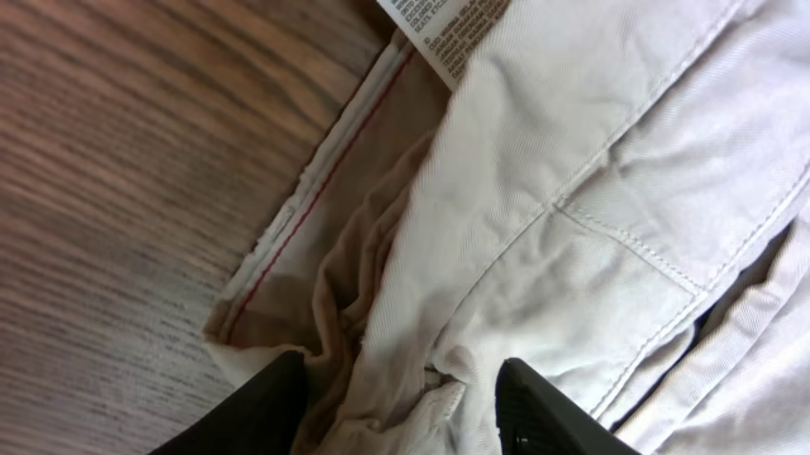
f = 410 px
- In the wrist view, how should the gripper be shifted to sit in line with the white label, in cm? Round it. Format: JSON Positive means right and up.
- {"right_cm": 1, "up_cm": 7}
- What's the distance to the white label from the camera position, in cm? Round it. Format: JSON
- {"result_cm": 11}
